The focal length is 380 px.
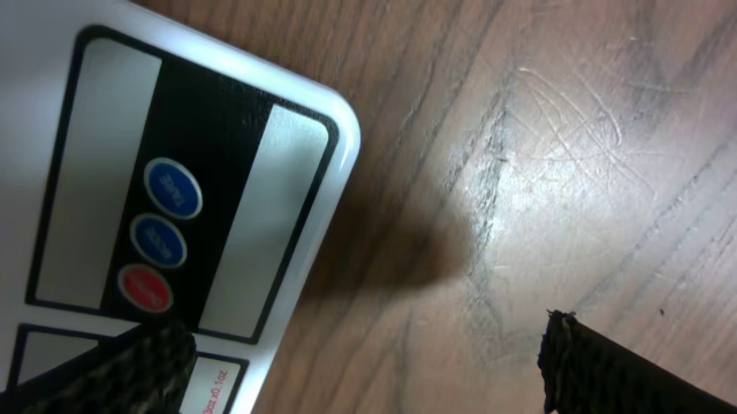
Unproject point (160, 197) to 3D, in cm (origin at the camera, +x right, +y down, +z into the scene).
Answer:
(-4.9, -0.2, 8.6)

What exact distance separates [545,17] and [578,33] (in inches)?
0.45

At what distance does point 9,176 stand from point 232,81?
5.1 cm

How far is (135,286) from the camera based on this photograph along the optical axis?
0.093m

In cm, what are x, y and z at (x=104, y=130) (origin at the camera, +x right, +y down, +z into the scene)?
(-5.7, -1.6, 7.9)

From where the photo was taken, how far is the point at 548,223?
122 mm

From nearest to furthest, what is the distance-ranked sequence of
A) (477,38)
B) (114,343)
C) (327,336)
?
(114,343), (477,38), (327,336)

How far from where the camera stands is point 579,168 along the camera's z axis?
0.385ft

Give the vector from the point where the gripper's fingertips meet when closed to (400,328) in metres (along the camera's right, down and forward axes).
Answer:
(0.011, 0.008, 0.033)

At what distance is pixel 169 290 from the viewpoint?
0.095 metres

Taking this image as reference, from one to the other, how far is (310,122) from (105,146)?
1.74 inches

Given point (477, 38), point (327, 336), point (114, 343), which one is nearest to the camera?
point (114, 343)

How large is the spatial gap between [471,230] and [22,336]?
12.3 centimetres

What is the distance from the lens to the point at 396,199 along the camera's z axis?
0.113m

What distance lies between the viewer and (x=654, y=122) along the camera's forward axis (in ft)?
0.378

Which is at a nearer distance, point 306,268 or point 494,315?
point 306,268

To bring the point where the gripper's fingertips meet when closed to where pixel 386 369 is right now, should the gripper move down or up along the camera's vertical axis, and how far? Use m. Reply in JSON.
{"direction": "down", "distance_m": 0.024}

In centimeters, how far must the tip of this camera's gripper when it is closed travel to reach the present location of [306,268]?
2.5

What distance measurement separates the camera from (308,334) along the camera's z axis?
0.409 ft

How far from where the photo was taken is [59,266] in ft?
0.285

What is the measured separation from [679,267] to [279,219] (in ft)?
0.468

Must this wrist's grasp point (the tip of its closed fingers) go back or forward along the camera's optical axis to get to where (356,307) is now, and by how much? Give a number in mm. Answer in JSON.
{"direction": "forward", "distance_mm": 28}

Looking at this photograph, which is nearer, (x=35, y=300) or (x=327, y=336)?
(x=35, y=300)

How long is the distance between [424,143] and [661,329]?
4.79 inches

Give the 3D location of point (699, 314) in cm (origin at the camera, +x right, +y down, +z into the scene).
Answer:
(12.7, 4.1, 14.3)

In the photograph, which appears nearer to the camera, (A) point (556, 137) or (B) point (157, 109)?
(B) point (157, 109)

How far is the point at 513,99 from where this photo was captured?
108 millimetres
